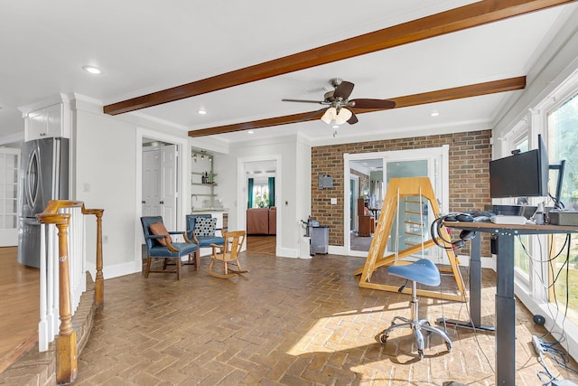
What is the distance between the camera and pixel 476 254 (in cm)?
257

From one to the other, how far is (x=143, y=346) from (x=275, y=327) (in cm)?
107

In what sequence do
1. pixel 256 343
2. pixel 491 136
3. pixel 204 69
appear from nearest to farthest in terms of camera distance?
1. pixel 256 343
2. pixel 204 69
3. pixel 491 136

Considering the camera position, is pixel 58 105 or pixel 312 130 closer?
pixel 58 105

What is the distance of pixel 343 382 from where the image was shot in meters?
1.77

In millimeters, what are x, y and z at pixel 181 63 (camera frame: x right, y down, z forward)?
(-1087, -1311, 2820)

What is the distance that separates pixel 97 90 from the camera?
138 inches

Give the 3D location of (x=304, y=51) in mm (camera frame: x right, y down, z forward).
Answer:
(142, -1265, 2494)

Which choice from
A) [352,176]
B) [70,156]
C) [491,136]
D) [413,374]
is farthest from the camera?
[352,176]

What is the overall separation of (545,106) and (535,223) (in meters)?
1.84

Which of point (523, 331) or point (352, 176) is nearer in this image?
point (523, 331)

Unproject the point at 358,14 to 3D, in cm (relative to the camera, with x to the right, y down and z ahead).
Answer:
(51, -132, 207)

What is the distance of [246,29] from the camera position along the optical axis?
224 centimetres

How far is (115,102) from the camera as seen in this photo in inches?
151

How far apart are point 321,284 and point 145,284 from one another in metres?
2.38

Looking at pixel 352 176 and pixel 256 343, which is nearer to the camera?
pixel 256 343

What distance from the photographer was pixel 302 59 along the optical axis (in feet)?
8.23

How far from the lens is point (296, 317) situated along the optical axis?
2.73 meters

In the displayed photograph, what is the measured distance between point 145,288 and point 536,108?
485 cm

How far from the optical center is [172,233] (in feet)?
14.8

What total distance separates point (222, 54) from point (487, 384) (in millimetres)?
3270

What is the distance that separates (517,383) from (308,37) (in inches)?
115

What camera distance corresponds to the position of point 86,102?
3760 mm
